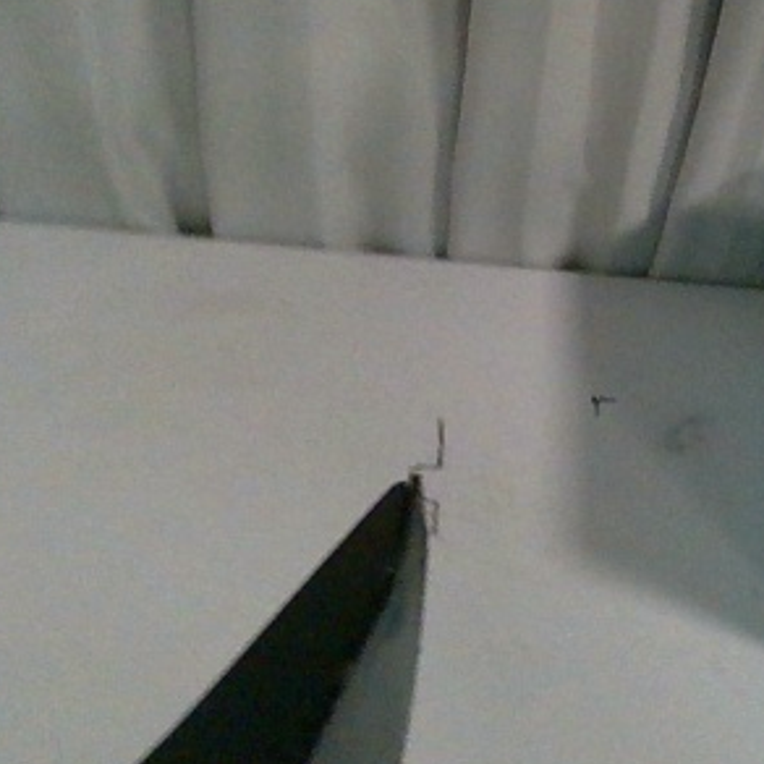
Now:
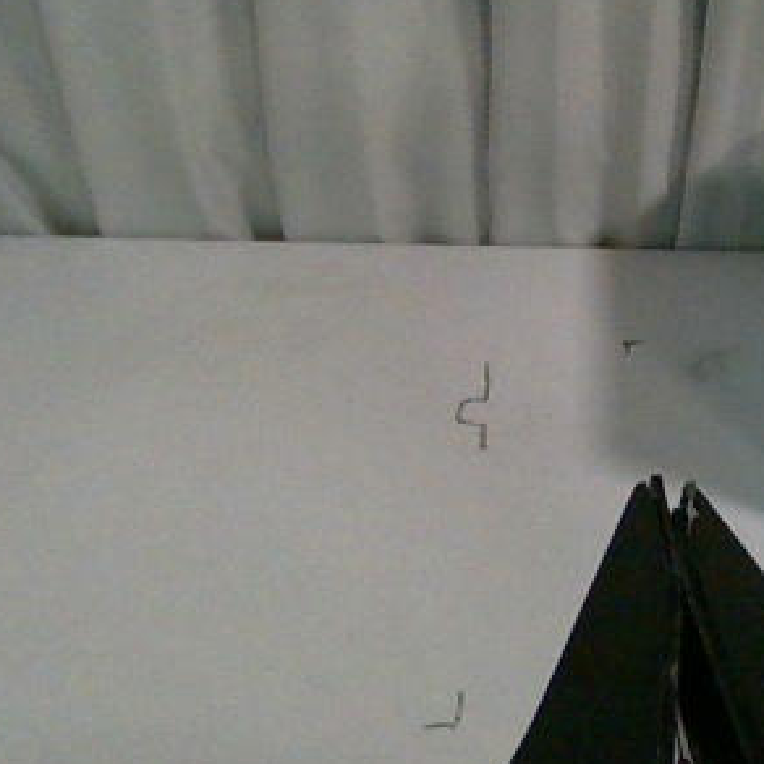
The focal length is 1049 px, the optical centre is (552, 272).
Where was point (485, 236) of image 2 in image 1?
[441, 249]
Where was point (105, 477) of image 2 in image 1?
out of view
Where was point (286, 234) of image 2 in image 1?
[215, 231]
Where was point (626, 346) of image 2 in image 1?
[596, 404]
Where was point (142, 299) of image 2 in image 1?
[44, 306]
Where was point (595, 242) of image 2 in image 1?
[562, 264]
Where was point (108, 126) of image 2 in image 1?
[10, 102]
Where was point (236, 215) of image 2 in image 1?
[158, 206]
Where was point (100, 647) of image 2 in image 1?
out of view
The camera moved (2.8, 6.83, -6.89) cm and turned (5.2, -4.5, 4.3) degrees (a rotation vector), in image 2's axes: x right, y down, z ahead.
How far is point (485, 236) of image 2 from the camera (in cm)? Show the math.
Same point in image 1: (441, 249)
Lens distortion: small
Corrected for the turn = (441, 249) rotated by (-5.2, 4.5, -4.3) degrees = (526, 349)
Disparity in y = 349 - 236 = 113 px
Pixels from centre = 349 - 272 = 77 px
Depth = (focal length × move down - pixels from centre × move ahead) / disparity = (1049 × 6.83 - 77 × (-6.89)) / 113 = (7164.67 - (-530.53)) / 113 = 7695.2 / 113 = 68.1 cm
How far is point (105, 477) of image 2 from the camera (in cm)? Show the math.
Same point in image 1: out of view, so can't triangulate
Depth by eye ≈ 49.1 cm
